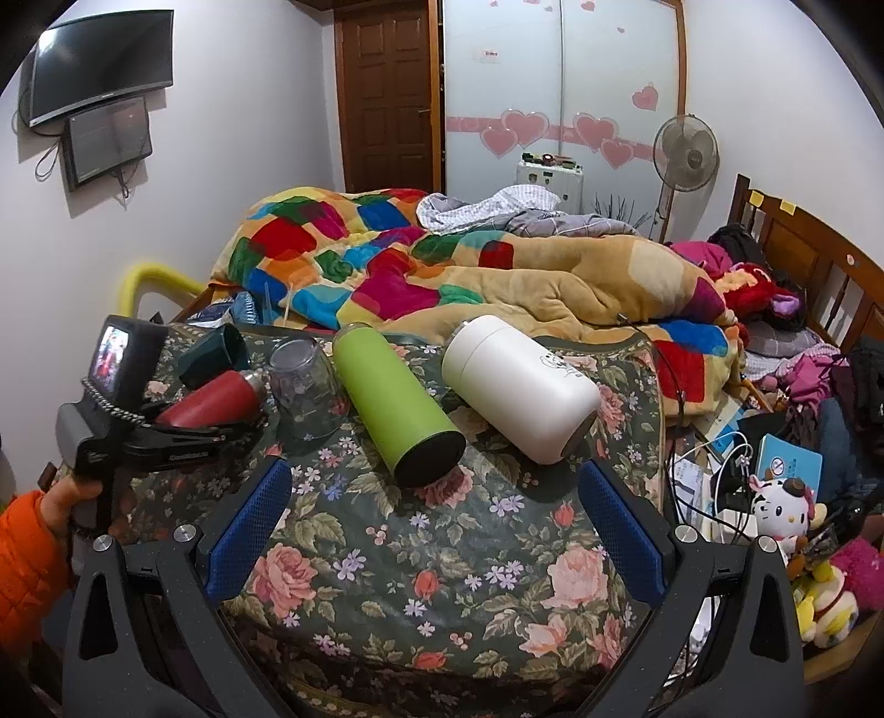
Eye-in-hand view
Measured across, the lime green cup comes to 5.9 centimeters.
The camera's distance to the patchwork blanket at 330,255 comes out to 82.3 centimeters.
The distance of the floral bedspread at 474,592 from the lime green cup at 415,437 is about 12.9 centimeters.
